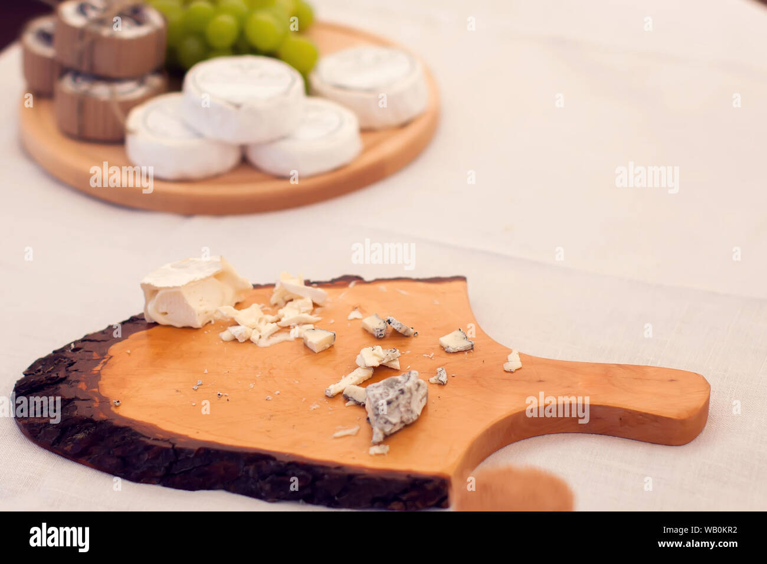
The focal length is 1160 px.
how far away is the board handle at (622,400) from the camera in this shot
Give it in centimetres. 60.4 centimetres
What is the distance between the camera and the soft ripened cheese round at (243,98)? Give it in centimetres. 76.5 centimetres
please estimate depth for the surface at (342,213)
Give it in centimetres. 81.1 centimetres
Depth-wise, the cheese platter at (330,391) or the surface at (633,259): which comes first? The cheese platter at (330,391)
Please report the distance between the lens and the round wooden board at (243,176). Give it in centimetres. 81.4 centimetres
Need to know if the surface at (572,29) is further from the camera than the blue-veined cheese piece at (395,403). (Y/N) Y
